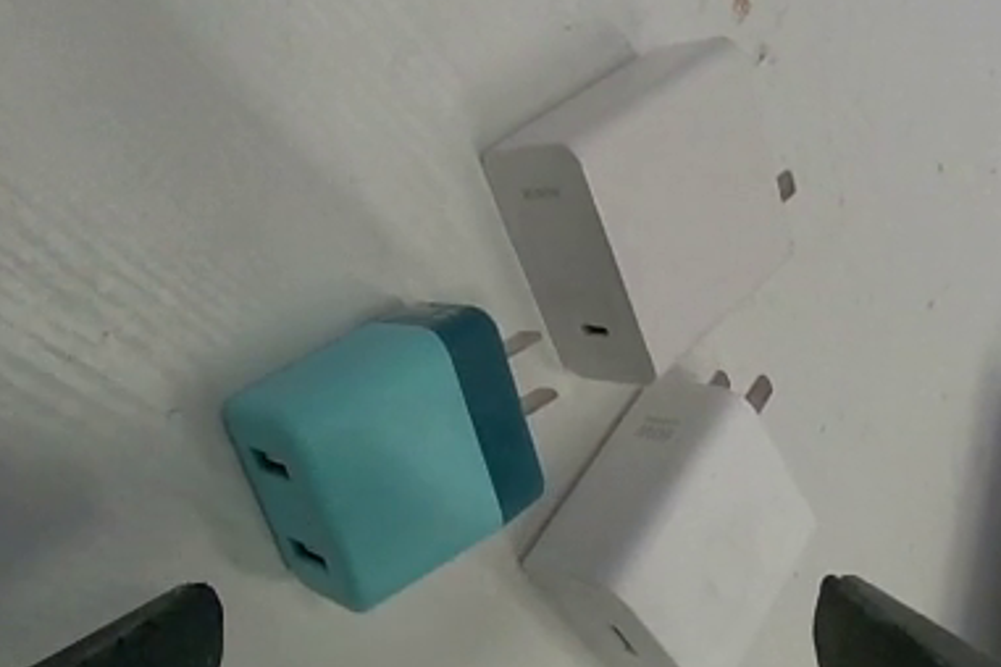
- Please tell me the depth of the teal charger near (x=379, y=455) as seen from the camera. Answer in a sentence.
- I'd say 0.170 metres.
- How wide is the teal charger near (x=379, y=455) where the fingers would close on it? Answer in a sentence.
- That'd be about 0.049 metres.
